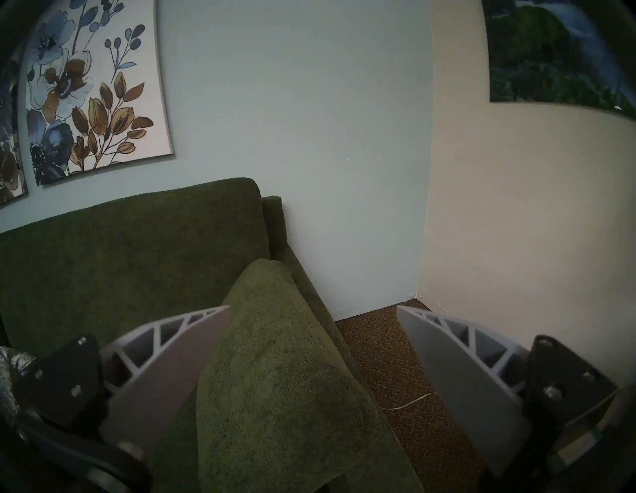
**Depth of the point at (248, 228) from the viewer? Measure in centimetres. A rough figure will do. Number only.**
69

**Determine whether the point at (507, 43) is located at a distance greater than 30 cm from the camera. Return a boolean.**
True

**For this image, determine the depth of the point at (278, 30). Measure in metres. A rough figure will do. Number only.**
0.81

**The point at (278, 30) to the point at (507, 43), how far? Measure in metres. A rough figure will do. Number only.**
0.86

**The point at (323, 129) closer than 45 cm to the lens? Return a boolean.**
False

